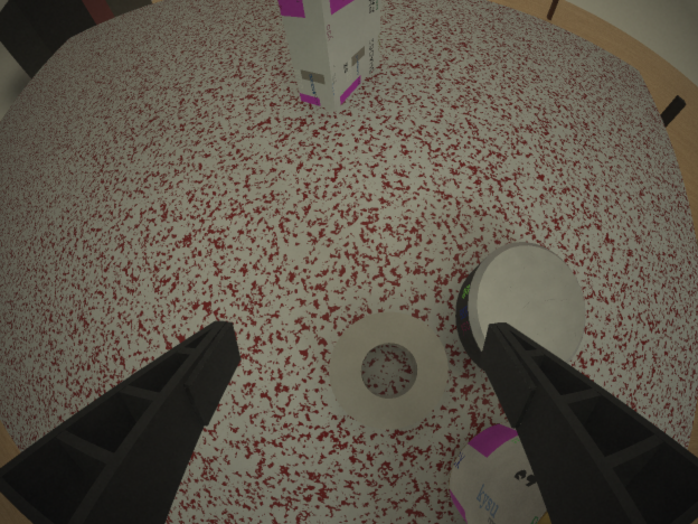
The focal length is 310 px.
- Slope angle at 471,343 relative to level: 89 degrees
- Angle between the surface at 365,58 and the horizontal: 90 degrees
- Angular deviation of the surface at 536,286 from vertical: 90 degrees
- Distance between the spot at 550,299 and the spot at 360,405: 5 inches
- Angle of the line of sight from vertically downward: 20 degrees
